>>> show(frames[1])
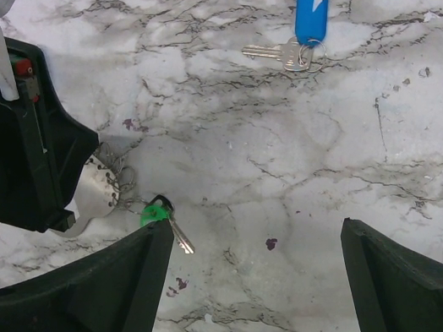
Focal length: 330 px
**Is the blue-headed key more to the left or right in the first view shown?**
Right.

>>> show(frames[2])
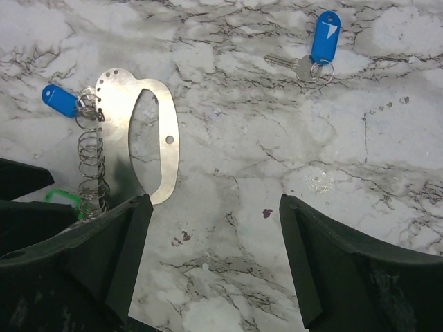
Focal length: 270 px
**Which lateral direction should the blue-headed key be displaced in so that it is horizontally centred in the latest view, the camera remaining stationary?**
Left.

